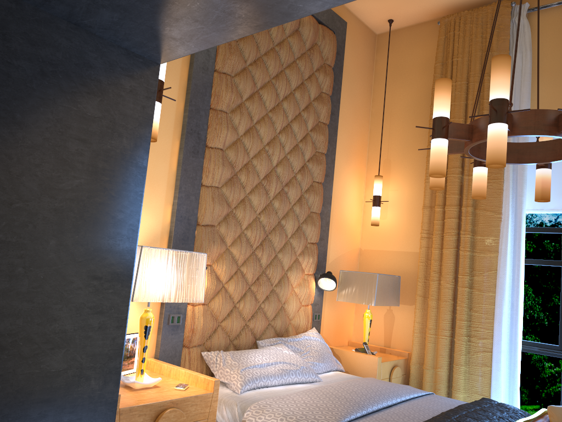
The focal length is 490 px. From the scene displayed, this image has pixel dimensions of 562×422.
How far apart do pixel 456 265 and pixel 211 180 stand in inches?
96.8

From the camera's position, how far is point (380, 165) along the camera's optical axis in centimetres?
517

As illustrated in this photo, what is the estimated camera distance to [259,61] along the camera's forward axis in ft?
13.2

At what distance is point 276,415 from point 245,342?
3.57 ft

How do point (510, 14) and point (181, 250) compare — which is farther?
point (510, 14)

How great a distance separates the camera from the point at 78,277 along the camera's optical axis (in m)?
1.63

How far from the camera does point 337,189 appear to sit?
5.06 metres

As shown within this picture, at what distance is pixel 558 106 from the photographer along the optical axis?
432cm

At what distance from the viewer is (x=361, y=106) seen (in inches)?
214

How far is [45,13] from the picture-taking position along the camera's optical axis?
1.54 metres

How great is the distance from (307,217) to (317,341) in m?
1.13

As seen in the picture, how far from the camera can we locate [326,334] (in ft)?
16.2

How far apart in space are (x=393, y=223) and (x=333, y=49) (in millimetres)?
1885

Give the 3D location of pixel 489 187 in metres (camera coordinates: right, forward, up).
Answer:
(1.91, 4.45, 0.31)

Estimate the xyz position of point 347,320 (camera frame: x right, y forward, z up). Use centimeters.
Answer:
(71, 523, -107)

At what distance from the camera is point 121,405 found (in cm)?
241

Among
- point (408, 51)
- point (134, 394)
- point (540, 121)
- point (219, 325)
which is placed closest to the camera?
point (540, 121)

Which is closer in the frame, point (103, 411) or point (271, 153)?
point (103, 411)

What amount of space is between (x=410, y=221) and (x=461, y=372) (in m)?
1.56

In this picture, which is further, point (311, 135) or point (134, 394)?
point (311, 135)

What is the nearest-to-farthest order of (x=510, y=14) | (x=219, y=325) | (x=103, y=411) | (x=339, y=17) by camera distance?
(x=103, y=411) → (x=219, y=325) → (x=510, y=14) → (x=339, y=17)

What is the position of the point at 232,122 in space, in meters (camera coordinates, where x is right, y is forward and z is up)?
(-0.38, 3.81, 0.77)

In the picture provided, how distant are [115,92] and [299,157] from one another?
278cm
